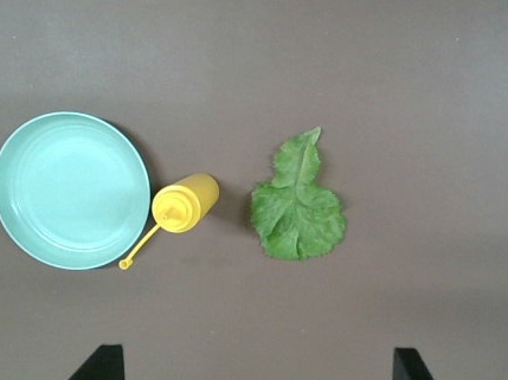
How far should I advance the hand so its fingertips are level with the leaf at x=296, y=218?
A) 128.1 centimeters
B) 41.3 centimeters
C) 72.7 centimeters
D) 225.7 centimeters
B
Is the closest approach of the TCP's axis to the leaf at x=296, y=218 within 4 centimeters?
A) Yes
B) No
A
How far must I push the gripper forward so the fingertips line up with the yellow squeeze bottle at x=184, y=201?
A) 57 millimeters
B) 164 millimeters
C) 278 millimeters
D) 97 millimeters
C
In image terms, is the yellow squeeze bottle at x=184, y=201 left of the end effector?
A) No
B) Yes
B
